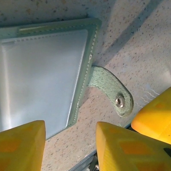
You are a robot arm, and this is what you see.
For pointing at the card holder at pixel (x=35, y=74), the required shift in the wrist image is up.
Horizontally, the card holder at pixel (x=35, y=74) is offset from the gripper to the left.
